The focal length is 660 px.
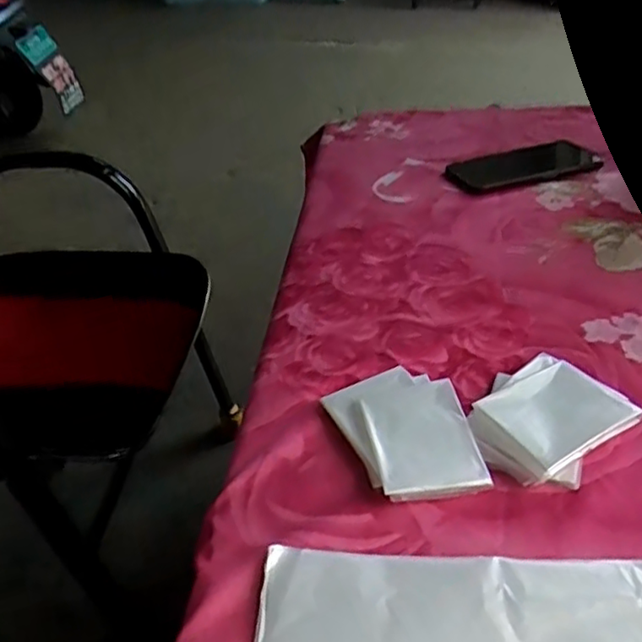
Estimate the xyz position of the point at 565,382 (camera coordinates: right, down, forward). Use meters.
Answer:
(0.158, 0.040, 0.427)

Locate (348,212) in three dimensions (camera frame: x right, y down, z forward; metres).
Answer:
(0.028, -0.110, 0.675)

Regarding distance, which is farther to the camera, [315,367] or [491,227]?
[491,227]

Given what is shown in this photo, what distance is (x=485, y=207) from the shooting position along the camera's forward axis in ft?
2.136

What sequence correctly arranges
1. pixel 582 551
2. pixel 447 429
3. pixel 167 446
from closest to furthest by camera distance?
pixel 582 551, pixel 447 429, pixel 167 446

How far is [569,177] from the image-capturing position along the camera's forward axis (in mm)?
695

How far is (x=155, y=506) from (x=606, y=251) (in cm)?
81.8

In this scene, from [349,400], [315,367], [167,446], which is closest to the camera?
[349,400]

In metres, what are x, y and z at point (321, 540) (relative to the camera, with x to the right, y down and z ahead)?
(0.000, 0.121, 0.363)

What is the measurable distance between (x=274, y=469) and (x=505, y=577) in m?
0.151

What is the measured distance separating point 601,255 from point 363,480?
1.045ft

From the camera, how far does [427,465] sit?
383 millimetres

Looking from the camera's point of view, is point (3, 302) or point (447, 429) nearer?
point (447, 429)

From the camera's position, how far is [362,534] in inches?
14.43

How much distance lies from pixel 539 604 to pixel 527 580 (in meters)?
0.013

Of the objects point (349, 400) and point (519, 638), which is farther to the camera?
point (349, 400)

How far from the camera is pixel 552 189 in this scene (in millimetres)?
675

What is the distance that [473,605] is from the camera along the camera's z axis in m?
0.321

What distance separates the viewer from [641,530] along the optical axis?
14.11 inches

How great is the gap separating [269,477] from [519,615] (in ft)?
0.537

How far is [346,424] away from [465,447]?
0.075m

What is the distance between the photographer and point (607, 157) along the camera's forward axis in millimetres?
715

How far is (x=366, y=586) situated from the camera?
13.27 inches
